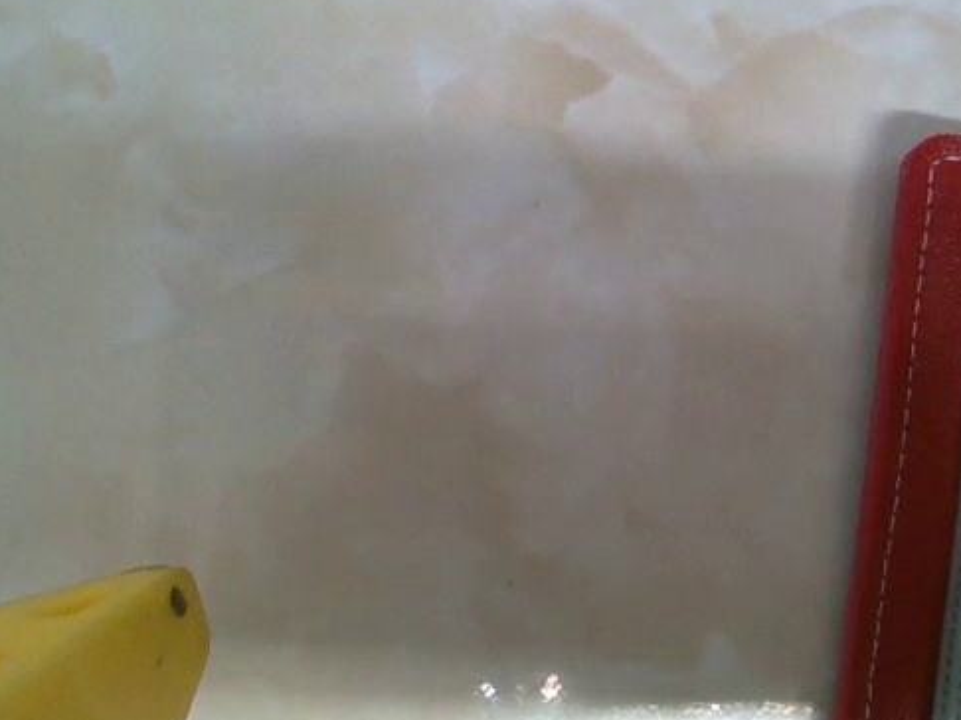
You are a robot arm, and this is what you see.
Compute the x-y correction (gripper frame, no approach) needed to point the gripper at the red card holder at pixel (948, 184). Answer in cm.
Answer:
right: 4.9 cm; up: 4.3 cm
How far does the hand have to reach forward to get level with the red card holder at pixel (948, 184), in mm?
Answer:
35 mm
